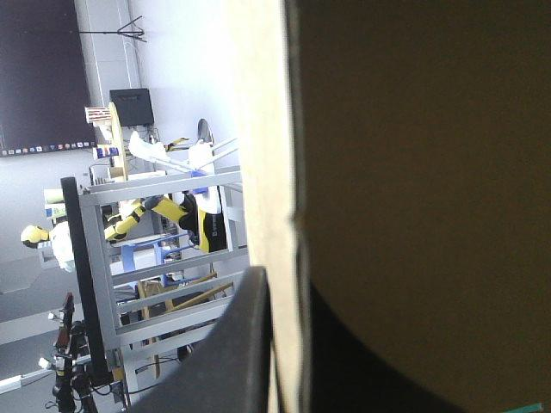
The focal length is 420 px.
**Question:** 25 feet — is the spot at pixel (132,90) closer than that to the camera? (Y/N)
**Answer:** Y

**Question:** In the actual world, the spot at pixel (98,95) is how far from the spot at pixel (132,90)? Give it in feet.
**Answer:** 1.1

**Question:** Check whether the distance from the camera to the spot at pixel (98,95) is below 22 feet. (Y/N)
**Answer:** Y

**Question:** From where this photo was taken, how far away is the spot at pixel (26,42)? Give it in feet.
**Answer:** 12.4

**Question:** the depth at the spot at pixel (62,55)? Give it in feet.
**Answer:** 12.8

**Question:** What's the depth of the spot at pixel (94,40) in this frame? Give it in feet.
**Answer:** 13.1

